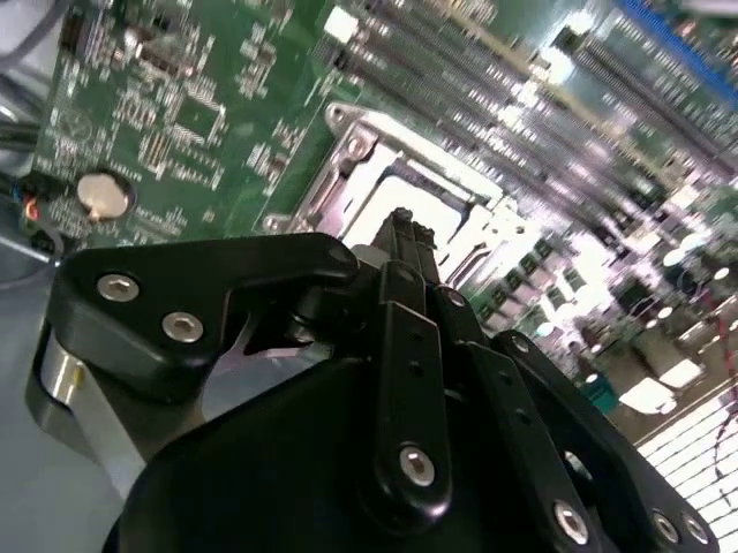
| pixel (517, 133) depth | 178 millimetres |
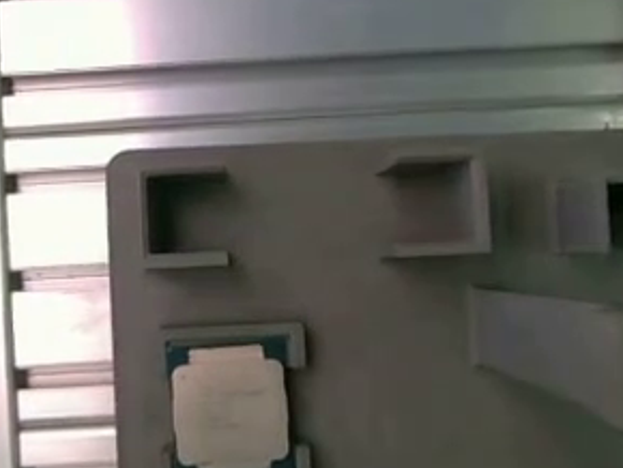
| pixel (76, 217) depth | 341 millimetres |
